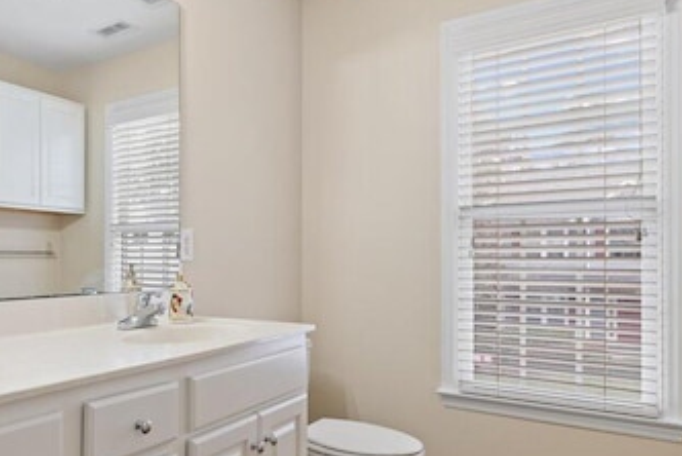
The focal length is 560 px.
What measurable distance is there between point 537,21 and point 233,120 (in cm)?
130

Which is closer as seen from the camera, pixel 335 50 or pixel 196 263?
pixel 196 263

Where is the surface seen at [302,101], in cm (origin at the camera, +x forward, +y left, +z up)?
(297, 22, 66)

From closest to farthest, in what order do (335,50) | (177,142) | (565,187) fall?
(177,142) < (565,187) < (335,50)

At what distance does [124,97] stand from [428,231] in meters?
1.46

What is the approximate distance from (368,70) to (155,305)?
5.25 ft

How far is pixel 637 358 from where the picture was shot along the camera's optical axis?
232cm

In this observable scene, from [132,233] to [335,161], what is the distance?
1258mm

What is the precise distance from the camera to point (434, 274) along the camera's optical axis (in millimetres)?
2632

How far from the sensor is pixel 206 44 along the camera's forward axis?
225cm

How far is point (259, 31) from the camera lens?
2639 millimetres

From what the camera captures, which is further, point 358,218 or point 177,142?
point 358,218

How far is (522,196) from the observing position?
252 centimetres

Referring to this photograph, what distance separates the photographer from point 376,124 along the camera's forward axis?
2797 millimetres

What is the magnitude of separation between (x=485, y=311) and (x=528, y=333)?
185mm

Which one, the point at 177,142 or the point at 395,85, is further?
the point at 395,85

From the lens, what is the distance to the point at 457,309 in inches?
102

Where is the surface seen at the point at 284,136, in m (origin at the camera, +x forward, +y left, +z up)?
(2.81, 0.30, 0.45)

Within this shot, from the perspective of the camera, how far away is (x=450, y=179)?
8.61ft

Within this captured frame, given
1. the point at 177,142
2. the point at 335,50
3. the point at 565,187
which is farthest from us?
the point at 335,50

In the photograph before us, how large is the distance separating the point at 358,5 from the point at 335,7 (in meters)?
0.12

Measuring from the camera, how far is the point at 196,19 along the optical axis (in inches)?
86.8

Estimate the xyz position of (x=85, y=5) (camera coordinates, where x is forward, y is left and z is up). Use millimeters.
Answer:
(1735, 841, 732)
